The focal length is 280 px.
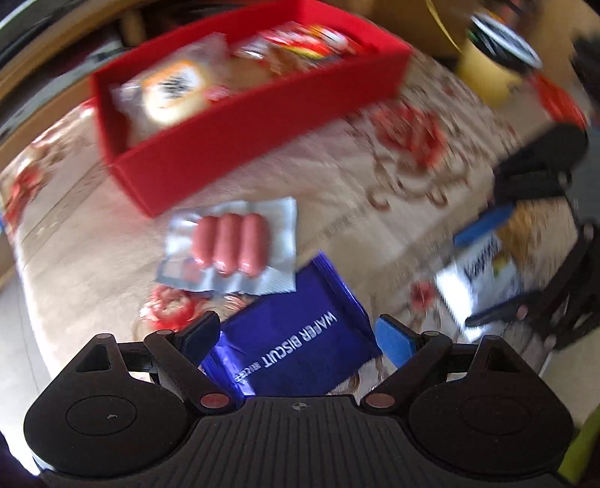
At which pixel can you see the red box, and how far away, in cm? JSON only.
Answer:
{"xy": [240, 128], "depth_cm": 18.1}

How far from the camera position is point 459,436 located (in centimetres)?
4.5

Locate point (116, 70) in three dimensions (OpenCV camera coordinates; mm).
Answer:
(-196, -196, 204)

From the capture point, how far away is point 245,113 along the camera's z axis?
0.562 ft

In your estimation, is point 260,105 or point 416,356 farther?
point 260,105

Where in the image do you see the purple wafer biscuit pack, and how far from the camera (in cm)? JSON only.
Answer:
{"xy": [296, 338], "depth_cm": 15.9}

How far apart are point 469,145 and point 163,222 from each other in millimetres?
308

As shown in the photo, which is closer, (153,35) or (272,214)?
(272,214)

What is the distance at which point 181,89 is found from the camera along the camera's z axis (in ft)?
0.499

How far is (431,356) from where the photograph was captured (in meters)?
0.077

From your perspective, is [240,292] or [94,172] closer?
[240,292]

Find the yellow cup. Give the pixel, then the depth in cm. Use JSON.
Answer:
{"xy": [488, 71], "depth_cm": 54.8}

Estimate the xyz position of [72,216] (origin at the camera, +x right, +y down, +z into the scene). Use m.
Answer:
(-0.210, -0.034, 0.195)

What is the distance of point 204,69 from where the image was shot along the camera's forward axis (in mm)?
158

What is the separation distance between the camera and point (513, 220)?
21.8cm

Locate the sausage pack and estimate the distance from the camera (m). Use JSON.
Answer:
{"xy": [229, 248], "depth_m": 0.176}

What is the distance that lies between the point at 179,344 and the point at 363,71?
237 millimetres

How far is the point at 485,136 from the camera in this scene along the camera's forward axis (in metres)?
0.258

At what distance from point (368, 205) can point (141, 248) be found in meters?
0.177

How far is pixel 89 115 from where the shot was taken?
0.249m

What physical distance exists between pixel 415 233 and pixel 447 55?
71.3cm
